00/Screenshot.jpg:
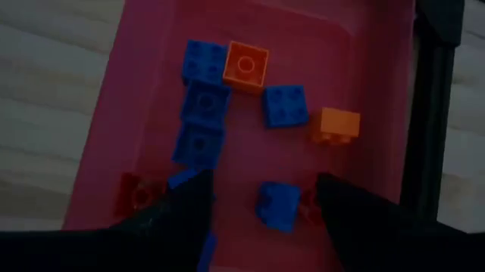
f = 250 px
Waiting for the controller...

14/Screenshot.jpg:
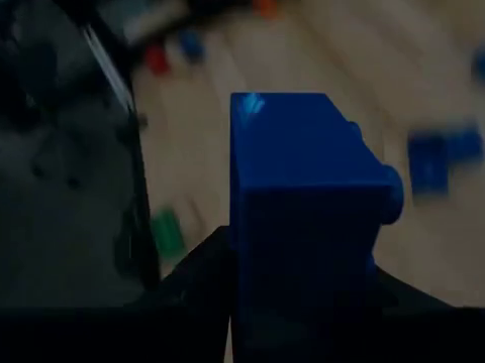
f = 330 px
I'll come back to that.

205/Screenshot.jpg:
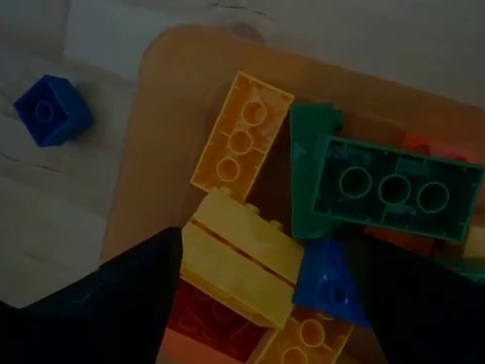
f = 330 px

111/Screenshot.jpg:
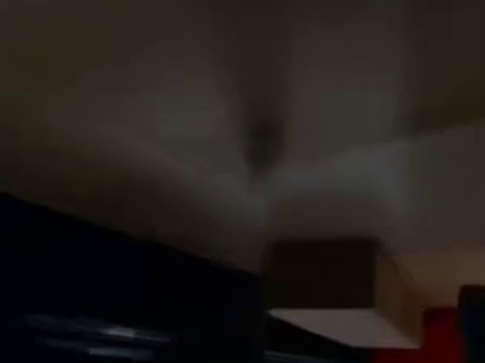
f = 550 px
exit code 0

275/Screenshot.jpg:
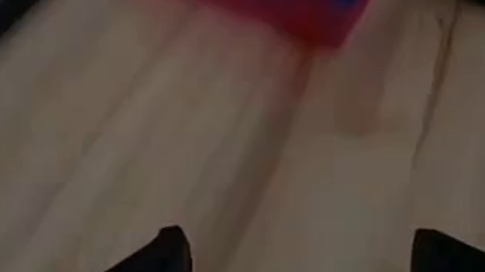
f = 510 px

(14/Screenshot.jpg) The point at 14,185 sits 2.247 m from the camera.
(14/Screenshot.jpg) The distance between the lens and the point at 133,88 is 0.636 m.
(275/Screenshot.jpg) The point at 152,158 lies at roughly 0.426 m from the camera.
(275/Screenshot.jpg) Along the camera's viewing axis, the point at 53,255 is 0.369 m out.
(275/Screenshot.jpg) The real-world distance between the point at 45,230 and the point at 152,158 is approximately 0.100 m.
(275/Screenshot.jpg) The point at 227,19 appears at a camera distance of 0.530 m.
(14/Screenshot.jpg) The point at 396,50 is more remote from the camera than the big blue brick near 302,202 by 0.379 m.
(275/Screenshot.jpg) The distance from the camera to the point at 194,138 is 0.442 m.
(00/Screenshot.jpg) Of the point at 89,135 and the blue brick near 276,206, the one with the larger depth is the blue brick near 276,206.
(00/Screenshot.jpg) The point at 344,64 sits 0.233 m from the camera.
